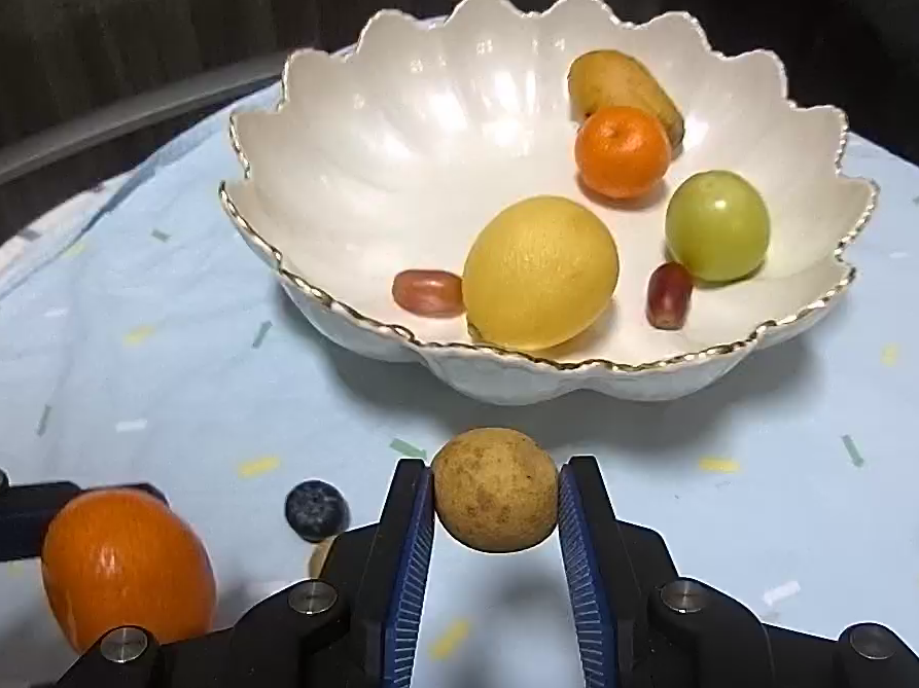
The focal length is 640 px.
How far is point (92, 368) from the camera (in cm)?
24.4
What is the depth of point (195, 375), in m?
0.246
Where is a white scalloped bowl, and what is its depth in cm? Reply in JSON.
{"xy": [383, 97], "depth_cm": 33.7}
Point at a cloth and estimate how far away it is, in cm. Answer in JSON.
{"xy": [897, 477], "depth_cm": 20.7}
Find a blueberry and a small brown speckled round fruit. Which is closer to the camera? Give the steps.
Blueberry: at (316, 510), depth ≈ 19.7 cm
Small brown speckled round fruit: at (496, 490), depth ≈ 11.4 cm
Comparison: 11.4 < 19.7
Answer: small brown speckled round fruit
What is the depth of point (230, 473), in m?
0.215
